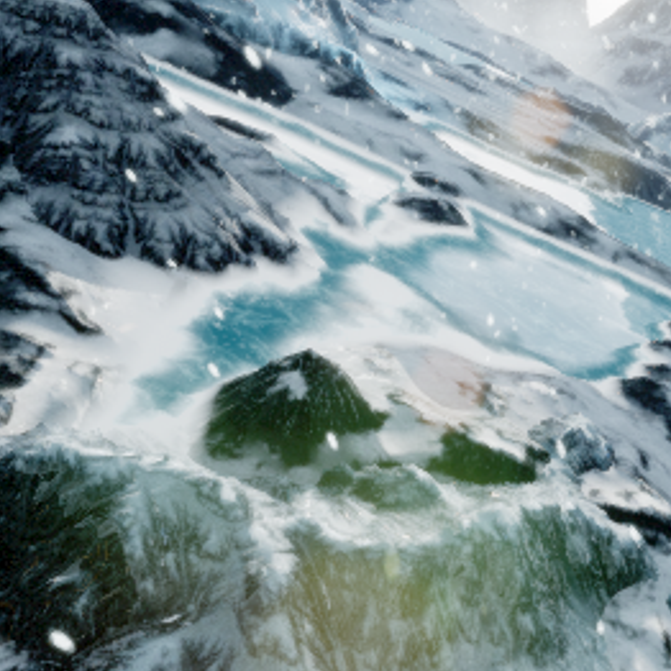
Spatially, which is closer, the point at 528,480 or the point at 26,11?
the point at 528,480

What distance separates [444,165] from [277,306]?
8.05 meters

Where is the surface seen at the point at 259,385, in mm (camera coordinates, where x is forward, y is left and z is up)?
(5471, 429, -289)

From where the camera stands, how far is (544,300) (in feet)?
38.4

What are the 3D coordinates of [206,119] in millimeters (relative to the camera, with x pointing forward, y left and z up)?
(11396, 1676, 2973)

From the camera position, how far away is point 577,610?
4929mm

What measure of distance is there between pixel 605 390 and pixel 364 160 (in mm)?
7005

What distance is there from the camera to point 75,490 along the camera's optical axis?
4.01m

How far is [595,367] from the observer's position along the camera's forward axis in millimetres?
9808

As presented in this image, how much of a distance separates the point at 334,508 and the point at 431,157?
449 inches

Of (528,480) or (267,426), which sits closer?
(267,426)

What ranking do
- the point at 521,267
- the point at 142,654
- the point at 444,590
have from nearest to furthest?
1. the point at 142,654
2. the point at 444,590
3. the point at 521,267

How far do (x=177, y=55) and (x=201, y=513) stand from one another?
11.8 metres

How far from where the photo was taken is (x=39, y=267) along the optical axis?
619cm

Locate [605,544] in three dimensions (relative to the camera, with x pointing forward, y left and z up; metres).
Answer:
(5.37, -1.80, -1.37)

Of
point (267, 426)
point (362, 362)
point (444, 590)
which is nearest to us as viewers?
point (444, 590)

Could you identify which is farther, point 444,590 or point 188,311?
point 188,311

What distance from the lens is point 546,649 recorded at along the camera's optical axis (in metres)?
4.45

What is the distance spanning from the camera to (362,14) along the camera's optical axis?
37198 millimetres

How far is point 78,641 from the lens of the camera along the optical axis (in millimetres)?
3669

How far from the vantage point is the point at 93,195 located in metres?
7.15

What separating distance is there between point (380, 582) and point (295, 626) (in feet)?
1.81

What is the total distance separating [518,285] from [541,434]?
5.69m
